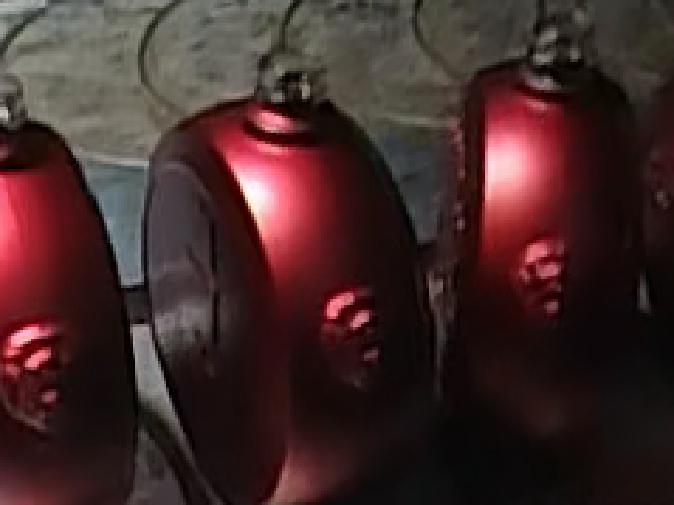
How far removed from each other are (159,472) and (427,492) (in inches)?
3.92

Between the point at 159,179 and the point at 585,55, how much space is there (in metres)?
0.151

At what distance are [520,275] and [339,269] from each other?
0.202 feet

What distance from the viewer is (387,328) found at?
546 mm

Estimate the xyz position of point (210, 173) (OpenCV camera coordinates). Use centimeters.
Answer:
(-4.2, -2.6, 58.1)

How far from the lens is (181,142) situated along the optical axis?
0.590 m

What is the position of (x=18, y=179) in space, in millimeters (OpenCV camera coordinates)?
(-97, -22, 541)

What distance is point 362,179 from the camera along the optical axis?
0.547 metres

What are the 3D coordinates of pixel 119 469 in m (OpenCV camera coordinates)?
(-0.068, 0.068, 0.554)

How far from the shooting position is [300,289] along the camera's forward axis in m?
0.577

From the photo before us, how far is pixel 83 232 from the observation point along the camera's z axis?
56.4 cm

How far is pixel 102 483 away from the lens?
556 mm

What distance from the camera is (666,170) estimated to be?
69.3 centimetres

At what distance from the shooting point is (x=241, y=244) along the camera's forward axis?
0.600 meters

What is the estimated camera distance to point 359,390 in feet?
1.830
